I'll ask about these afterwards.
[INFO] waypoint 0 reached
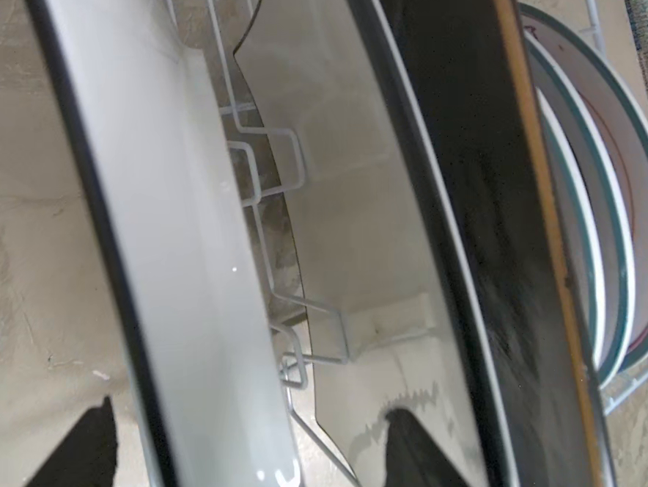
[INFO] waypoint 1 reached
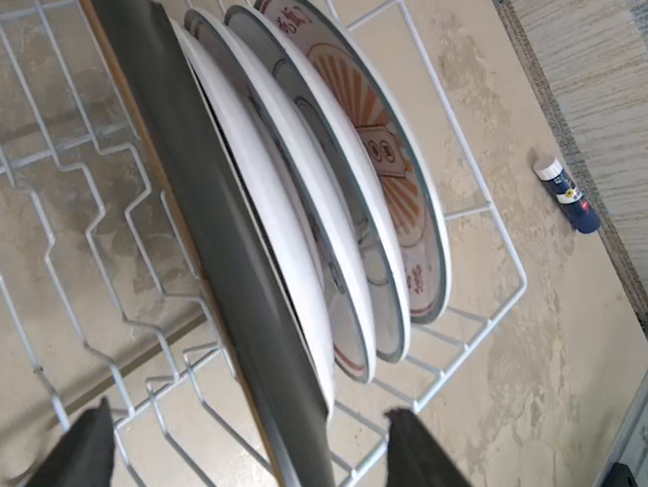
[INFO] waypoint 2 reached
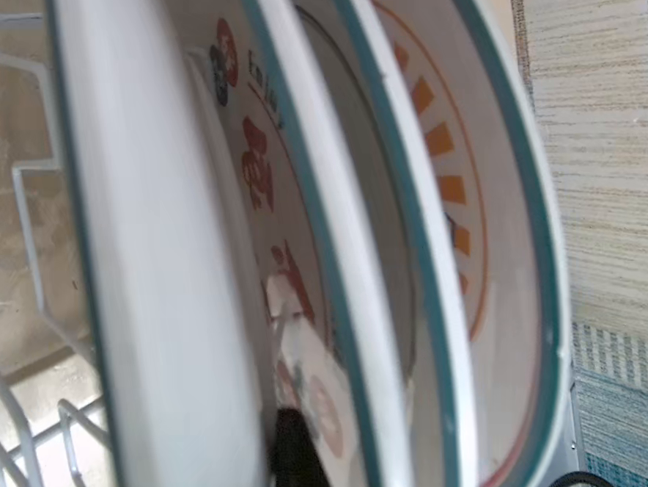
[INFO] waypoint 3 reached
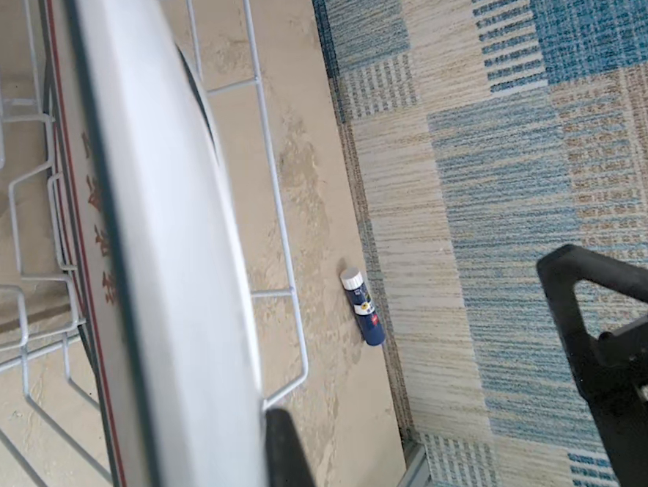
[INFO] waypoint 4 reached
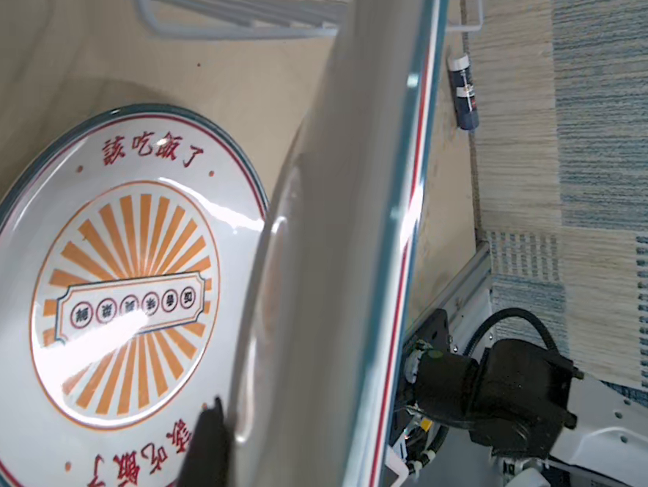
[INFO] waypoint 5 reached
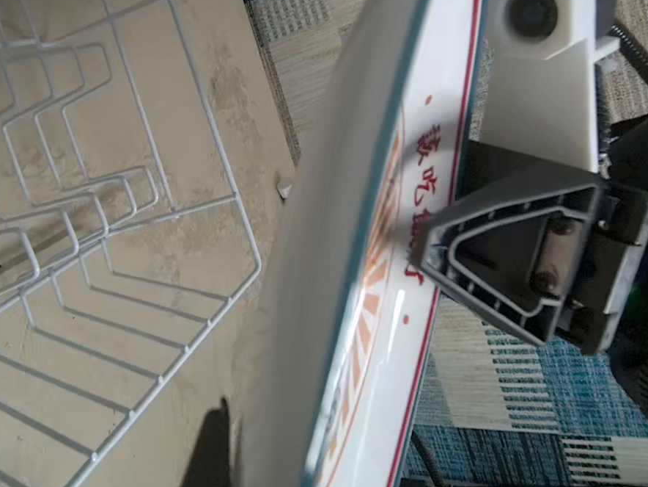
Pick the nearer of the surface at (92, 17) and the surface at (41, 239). The surface at (41, 239).
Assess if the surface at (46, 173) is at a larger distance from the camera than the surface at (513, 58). Yes.
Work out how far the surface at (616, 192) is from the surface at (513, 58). 2.6 inches.
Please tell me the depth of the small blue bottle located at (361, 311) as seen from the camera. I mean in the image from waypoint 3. 25.3 inches.
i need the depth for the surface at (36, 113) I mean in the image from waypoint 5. 12.8 inches.
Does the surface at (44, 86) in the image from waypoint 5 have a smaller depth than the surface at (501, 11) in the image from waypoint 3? Yes.
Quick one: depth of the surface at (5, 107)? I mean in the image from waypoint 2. 6.9 inches.
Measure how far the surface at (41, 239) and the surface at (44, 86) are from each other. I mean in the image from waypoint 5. 4.3 inches.
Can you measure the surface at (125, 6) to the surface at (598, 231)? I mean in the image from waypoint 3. 24.8 inches.
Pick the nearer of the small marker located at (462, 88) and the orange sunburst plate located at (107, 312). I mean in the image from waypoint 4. The orange sunburst plate.
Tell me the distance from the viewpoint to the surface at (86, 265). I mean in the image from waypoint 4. 9.4 inches.
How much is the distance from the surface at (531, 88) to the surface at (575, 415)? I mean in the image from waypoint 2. 16.4 inches.
